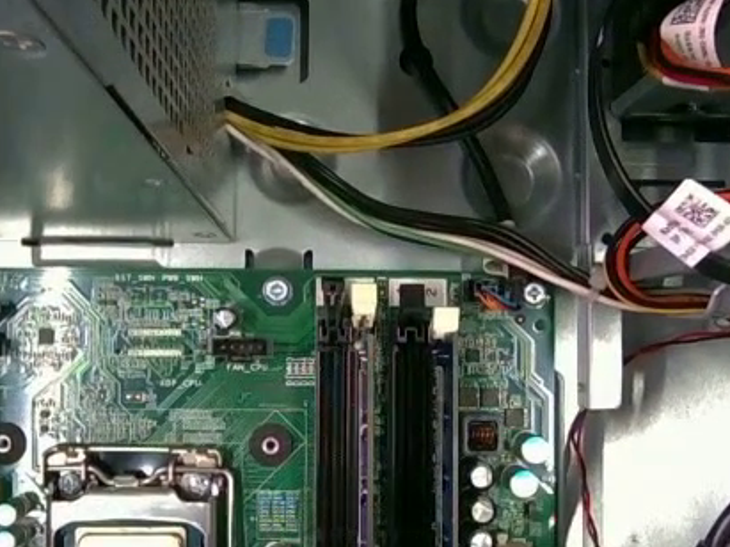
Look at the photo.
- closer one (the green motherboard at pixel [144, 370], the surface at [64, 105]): the surface at [64, 105]
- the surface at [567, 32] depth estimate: 22.3 cm
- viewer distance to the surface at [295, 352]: 19.8 cm
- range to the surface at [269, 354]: 19.7 cm
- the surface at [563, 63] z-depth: 22.2 cm
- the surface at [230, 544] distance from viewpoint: 18.6 cm
